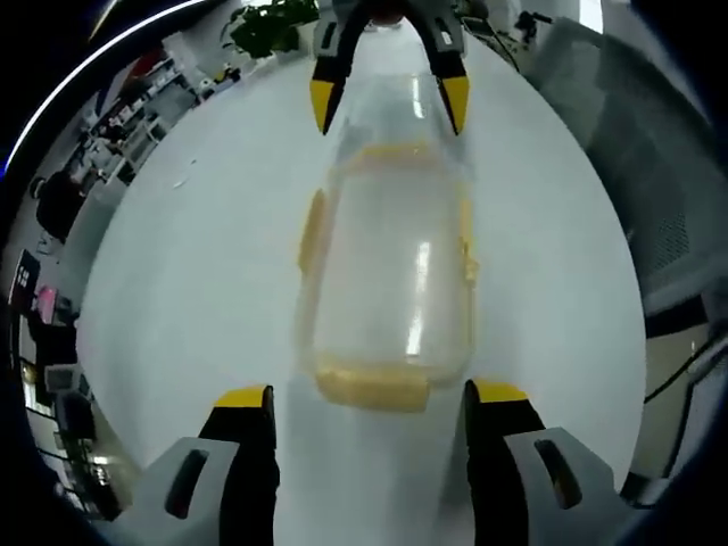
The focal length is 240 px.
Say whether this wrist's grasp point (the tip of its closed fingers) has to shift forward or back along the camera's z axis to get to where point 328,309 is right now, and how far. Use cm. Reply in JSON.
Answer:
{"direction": "forward", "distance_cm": 3.3}

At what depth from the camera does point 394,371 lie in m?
0.133

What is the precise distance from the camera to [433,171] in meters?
0.187

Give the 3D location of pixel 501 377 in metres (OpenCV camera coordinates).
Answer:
(0.077, 0.061, 0.118)

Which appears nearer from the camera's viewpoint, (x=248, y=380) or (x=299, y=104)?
(x=248, y=380)

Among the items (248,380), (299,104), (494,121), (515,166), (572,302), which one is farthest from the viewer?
(299,104)

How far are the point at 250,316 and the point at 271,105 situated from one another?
0.390 m

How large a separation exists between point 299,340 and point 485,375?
119 mm

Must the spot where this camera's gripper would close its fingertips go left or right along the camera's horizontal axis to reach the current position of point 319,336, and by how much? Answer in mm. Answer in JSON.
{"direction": "left", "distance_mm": 31}

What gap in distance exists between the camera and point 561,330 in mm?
118

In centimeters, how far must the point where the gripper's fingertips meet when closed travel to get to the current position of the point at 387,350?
2.0

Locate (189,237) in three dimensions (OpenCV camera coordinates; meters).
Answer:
(-0.217, -0.044, 0.229)

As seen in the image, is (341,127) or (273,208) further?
(341,127)

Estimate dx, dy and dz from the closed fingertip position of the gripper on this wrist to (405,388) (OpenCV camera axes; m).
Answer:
(0.022, 0.013, -0.002)

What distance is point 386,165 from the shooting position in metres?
0.199

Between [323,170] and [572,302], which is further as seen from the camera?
[323,170]

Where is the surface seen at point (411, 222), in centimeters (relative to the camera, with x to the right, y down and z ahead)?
(3.0, -3.7, 17.1)

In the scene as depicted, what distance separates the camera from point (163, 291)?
206mm

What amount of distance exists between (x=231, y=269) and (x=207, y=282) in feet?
0.107

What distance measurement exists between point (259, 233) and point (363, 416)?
6.69 inches

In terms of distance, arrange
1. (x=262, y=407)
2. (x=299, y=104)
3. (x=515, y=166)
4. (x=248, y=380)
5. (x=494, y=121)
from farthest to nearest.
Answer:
(x=299, y=104) → (x=494, y=121) → (x=515, y=166) → (x=248, y=380) → (x=262, y=407)

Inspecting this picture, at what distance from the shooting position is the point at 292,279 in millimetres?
172

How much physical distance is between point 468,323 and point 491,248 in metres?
0.055

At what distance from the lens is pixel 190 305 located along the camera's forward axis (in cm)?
18.7

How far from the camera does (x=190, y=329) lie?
17.6 cm

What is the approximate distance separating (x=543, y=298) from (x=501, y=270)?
1.42 inches

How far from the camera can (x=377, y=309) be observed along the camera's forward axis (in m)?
0.150
